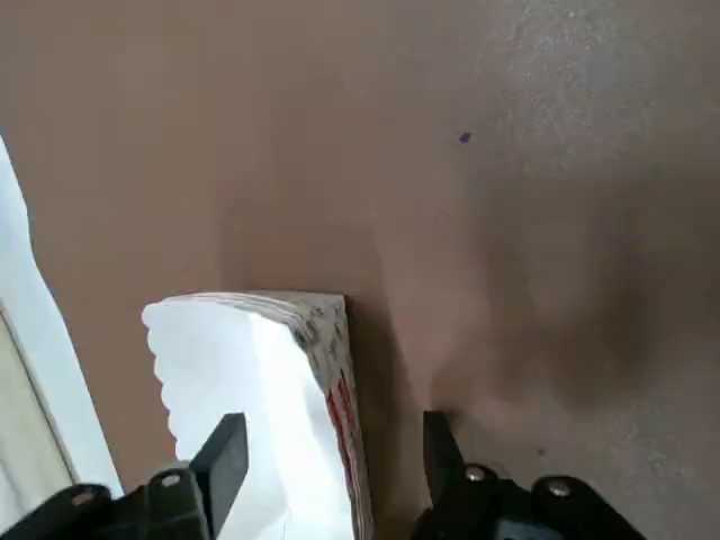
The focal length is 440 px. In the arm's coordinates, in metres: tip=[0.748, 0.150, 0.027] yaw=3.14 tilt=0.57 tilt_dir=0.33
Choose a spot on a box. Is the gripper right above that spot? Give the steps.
Box: pixel (271, 404)
Going straight down, the gripper lands at: (337, 424)
Gap right in the image ≈ -0.022 m
Gap up in the image ≈ 0.007 m
Image right, in the arm's axes = (cos(yaw), sin(yaw)) = (cos(3.14), sin(3.14)) = (-1.000, 0.002)
Image up, in the arm's axes = (-sin(yaw), cos(yaw)) = (-0.002, -1.000)
Move = gap right × image right + gap up × image up = -0.022 × (-1.000, 0.002) + 0.007 × (-0.002, -1.000) = (0.022, -0.007) m
New position = tip + move = (0.748, 0.150) + (0.022, -0.007) = (0.770, 0.143) m
Length of the move = √(0.022² + (-0.007)²) = 0.023 m
Lined up (within 0.02 m)? 0.023 ≥ 0.02, so no
